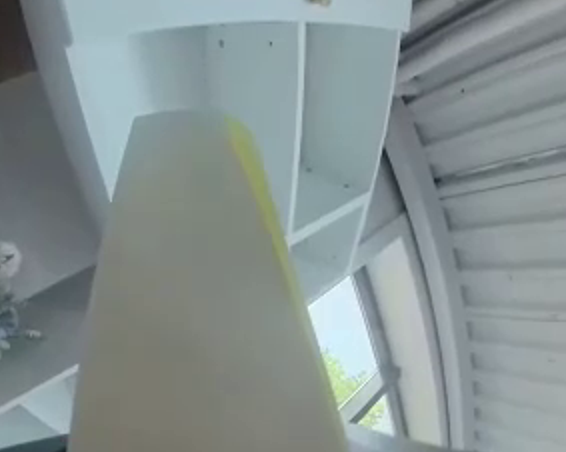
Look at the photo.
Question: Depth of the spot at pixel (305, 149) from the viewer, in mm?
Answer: 867

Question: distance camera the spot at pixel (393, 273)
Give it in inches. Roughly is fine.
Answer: 68

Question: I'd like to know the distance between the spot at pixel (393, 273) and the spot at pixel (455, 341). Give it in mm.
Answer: 553

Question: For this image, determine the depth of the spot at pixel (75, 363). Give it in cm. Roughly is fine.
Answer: 35

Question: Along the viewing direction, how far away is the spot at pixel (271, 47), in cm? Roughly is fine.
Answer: 45

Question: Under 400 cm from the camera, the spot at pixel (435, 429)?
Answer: yes

